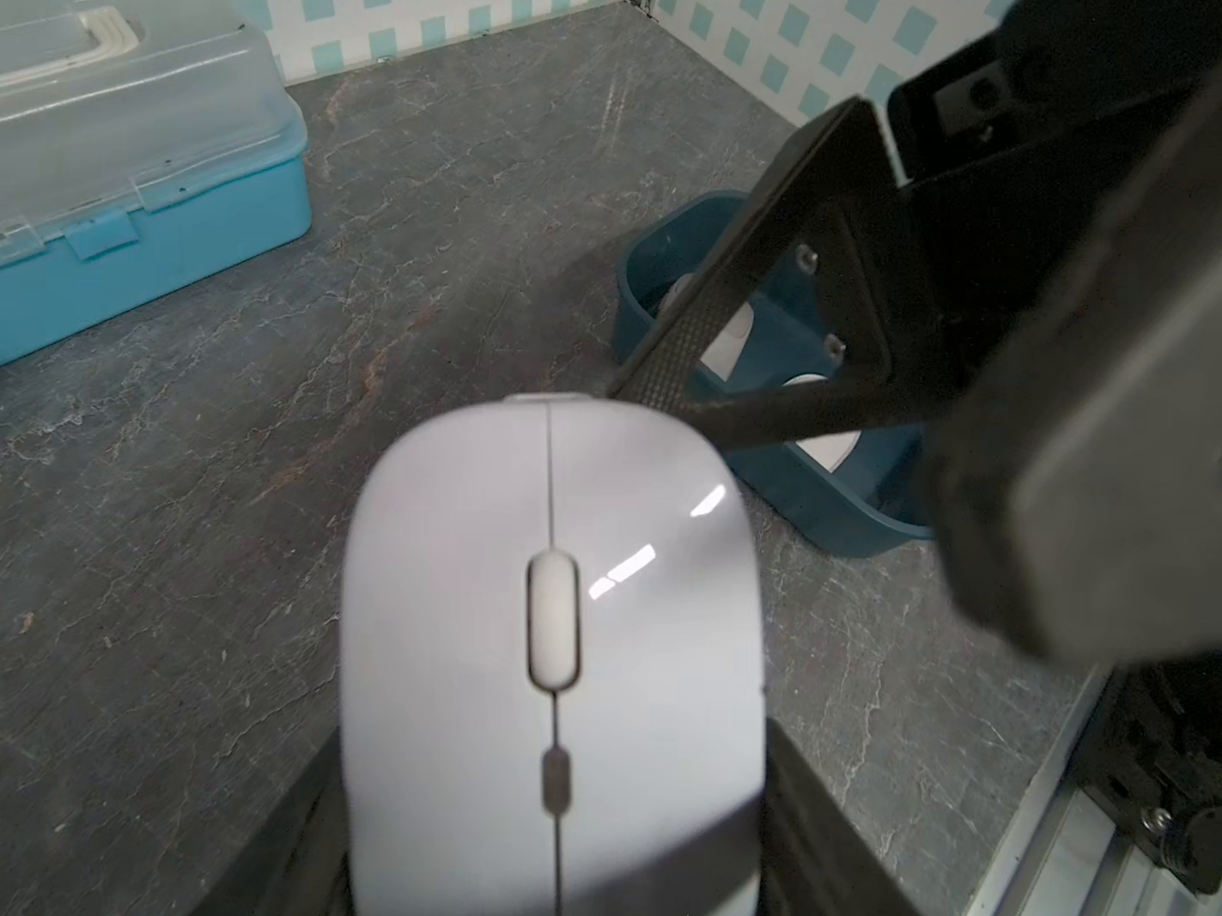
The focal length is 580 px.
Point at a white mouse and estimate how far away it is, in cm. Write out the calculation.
Pixel: (554, 617)
Opposite edges: (340, 679), (762, 679)
Span in pixels = 762 − 340 = 422 px
Real span ≈ 5.1 cm
Distance from the camera = focal length × real span / span in pixels = 580 × 5.1 / 422 = 7.0 cm
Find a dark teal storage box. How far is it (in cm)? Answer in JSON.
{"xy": [852, 510], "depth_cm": 30.2}
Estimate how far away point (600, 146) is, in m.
0.534
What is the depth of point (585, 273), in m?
0.447
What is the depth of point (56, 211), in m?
0.299
